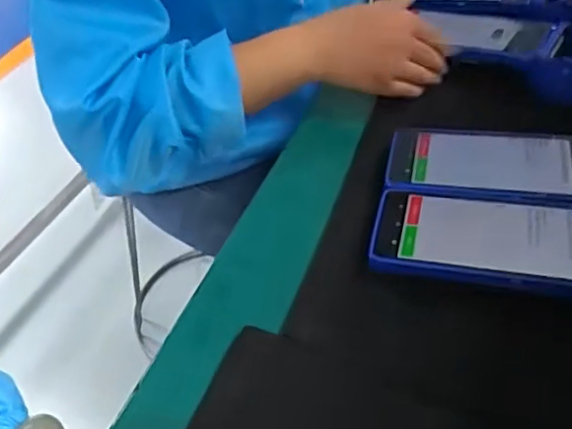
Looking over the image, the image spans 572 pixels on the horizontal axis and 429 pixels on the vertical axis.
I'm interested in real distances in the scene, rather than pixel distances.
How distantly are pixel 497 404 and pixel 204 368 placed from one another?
0.580 ft

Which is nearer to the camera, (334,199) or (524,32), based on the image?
(334,199)

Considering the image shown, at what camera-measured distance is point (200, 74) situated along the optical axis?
555 millimetres

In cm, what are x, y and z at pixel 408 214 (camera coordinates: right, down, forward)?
(8.9, 0.0, 49.6)

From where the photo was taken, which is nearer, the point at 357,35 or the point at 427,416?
the point at 427,416

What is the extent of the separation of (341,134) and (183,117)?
0.142 meters

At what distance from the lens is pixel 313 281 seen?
0.470m

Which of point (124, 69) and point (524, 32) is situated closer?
point (124, 69)

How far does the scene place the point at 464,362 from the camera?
16.59 inches

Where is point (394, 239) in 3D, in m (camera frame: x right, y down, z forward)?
(0.076, 0.017, 0.483)

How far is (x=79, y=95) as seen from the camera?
0.545 meters

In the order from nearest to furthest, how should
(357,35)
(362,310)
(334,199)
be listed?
(362,310)
(334,199)
(357,35)

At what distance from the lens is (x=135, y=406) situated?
40.2cm

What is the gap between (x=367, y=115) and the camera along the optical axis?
0.607m

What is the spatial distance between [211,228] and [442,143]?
0.394m

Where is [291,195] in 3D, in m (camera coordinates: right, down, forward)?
(0.003, -0.015, 0.528)

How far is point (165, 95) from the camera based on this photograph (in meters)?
0.556

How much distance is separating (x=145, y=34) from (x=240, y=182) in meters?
0.281

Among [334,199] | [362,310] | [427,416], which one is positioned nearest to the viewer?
[427,416]

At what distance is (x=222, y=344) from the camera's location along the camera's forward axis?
1.434 feet

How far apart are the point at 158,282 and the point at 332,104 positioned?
90.4 centimetres

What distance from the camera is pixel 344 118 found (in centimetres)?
60.7

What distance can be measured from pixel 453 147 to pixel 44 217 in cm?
124.2
